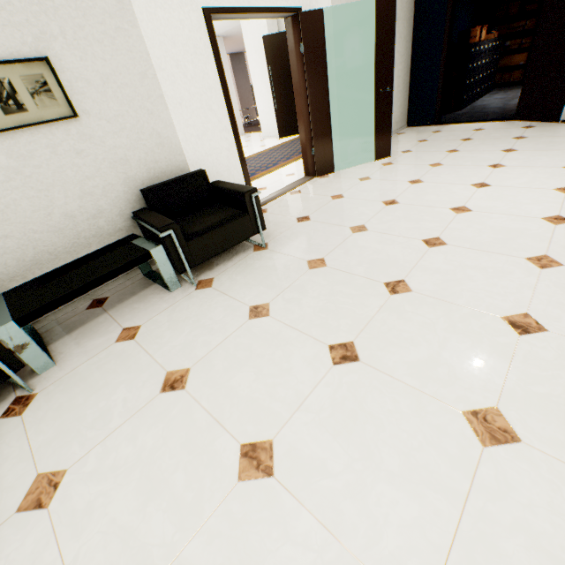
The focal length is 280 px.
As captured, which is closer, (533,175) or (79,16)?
(79,16)

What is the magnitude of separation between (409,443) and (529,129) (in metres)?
6.13

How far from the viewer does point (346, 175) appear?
4582 millimetres

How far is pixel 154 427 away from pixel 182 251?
142 cm

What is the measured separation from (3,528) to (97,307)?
1.70 metres

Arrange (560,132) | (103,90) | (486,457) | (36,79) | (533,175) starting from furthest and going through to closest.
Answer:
(560,132)
(533,175)
(103,90)
(36,79)
(486,457)

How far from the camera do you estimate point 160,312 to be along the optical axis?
240cm

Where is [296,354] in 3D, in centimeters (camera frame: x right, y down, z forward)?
(9, 45, 177)

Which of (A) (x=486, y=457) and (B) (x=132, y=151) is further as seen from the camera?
(B) (x=132, y=151)

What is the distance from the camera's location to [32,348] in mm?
1958

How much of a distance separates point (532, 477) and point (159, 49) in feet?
12.9

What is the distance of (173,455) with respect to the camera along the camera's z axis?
140cm

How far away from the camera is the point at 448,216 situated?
2861mm

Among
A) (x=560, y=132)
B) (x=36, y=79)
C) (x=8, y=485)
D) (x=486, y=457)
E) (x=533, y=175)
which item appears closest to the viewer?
(x=486, y=457)

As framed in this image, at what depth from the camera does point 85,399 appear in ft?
5.85

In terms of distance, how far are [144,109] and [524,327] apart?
11.4 feet

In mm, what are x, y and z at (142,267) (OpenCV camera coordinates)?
(-1463, -152, 2953)

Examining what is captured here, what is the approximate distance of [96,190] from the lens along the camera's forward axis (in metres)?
2.58

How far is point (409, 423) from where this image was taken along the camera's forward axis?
1323 mm

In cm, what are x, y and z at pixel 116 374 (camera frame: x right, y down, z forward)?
(-112, 62, 191)

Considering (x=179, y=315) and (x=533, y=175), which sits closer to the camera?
(x=179, y=315)

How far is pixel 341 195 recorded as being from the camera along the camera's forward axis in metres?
3.88

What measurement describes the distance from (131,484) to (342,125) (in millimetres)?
5498
